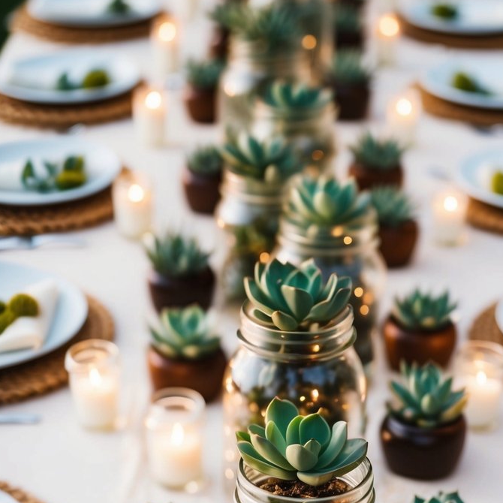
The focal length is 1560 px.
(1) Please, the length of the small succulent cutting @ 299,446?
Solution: 8.3 cm.
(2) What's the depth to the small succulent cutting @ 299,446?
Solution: 98.8 cm.
